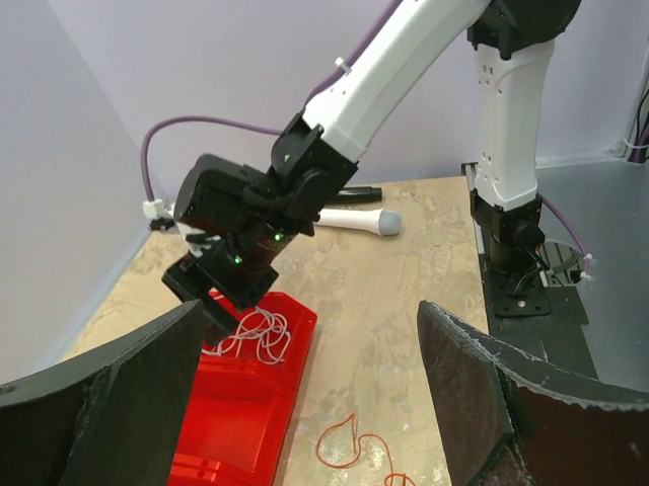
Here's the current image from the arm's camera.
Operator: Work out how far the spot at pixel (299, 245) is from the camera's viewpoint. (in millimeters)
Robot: Close to 766 millimeters.
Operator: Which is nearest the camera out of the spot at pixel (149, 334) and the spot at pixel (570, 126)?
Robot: That's the spot at pixel (149, 334).
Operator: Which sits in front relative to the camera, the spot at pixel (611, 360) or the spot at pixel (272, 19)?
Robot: The spot at pixel (611, 360) sits closer.
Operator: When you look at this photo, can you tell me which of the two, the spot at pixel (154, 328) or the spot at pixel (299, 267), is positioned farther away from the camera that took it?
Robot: The spot at pixel (299, 267) is farther.
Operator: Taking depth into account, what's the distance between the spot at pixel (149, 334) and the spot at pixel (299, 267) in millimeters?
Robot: Approximately 613 millimeters.
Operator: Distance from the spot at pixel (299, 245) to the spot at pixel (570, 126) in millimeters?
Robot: About 559 millimeters.
